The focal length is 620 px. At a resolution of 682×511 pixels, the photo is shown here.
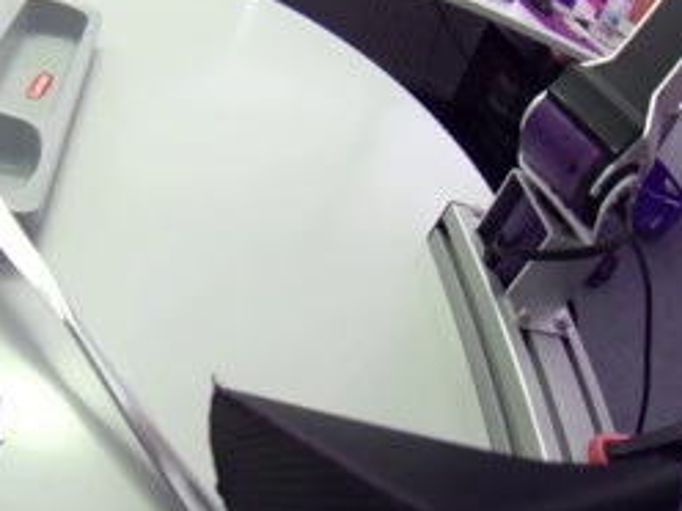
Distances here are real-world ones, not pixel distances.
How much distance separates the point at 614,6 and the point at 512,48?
15.17 inches

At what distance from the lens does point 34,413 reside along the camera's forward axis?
0.819 feet

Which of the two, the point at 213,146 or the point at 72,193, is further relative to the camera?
the point at 213,146

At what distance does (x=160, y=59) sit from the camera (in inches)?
20.86

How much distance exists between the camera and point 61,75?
44.5 cm

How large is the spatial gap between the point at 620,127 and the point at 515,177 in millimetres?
90

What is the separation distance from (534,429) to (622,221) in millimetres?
132

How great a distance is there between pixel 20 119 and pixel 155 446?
0.709 feet

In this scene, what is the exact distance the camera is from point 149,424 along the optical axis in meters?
0.270

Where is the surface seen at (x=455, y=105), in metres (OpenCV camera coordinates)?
(0.436, -0.519, 2.197)

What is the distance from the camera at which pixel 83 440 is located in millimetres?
253

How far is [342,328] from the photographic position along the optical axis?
380mm

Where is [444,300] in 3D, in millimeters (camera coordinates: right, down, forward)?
(76, 32, 446)

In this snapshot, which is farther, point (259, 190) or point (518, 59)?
point (518, 59)

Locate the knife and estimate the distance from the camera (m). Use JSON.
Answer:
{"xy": [83, 353], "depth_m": 0.275}

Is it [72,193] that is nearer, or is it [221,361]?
[221,361]

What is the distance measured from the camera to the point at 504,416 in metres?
0.369

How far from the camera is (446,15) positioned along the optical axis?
2278 mm
